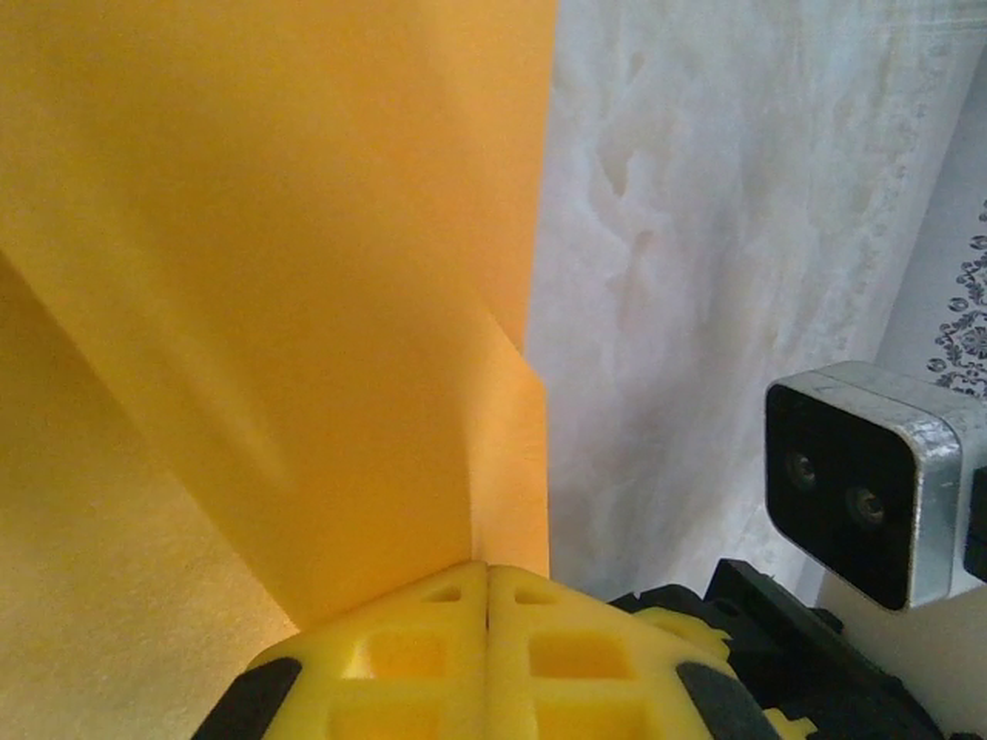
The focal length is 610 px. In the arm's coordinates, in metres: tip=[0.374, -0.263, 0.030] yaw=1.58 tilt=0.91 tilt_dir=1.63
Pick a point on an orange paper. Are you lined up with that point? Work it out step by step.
Orange paper: pixel (278, 293)
Where the gripper would land if lowered straight down: (423, 558)
Gap right in the picture ≈ -0.024 m
Gap up in the picture ≈ 0.051 m
Picture right, in the arm's axes = (cos(yaw), sin(yaw)) = (cos(1.58), sin(1.58)) = (-0.009, 1.000)
Picture up, in the arm's axes = (-sin(yaw), cos(yaw)) = (-1.000, -0.009)
Move = gap right · picture right + gap up · picture up = -0.024 · (-0.009, 1.000) + 0.051 · (-1.000, -0.009) = (-0.051, -0.024) m
Target = tip + move = (0.374, -0.263) + (-0.051, -0.024) = (0.323, -0.287) m
Length of the move = √((-0.051)² + (-0.024)²) = 0.056 m
Lined up (within 0.02 m)? 0.056 ≥ 0.02, so no
